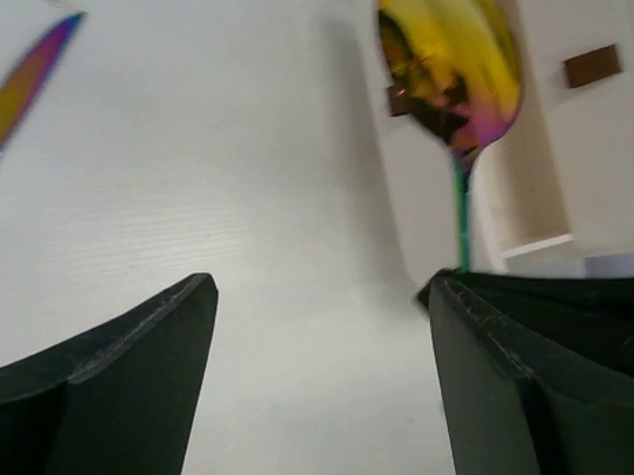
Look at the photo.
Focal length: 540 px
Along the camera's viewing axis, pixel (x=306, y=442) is 16 inches out.
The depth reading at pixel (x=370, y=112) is 20 inches.
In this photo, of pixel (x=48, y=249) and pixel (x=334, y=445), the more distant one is pixel (x=334, y=445).
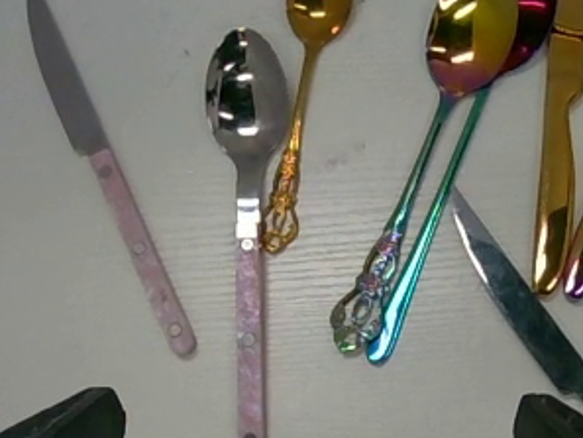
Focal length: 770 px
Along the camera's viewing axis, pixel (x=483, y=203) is 14 inches out.
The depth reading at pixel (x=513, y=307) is 14 inches.
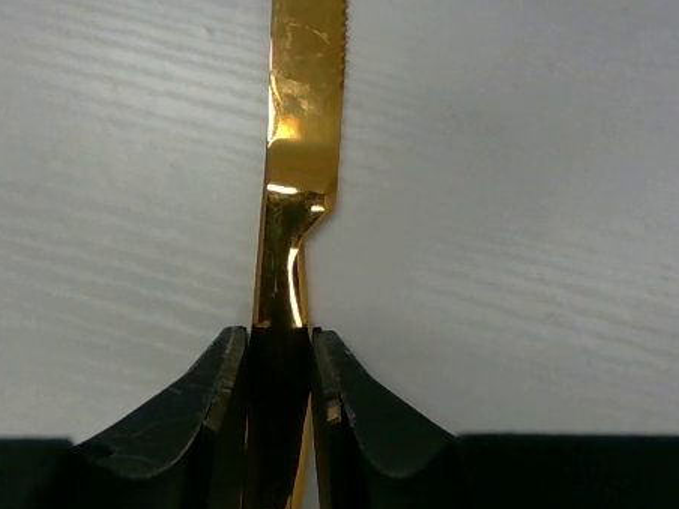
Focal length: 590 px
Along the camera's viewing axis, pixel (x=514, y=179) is 6 inches out.
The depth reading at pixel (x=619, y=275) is 6 inches.
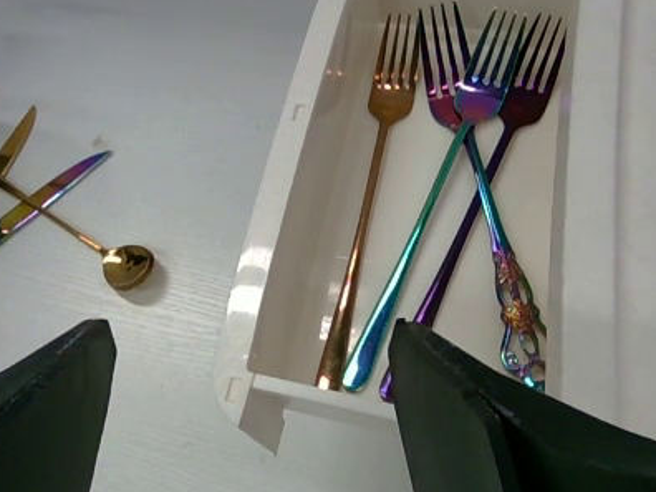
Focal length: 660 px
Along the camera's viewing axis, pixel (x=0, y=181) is 21 inches out.
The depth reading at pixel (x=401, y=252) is 13 inches.
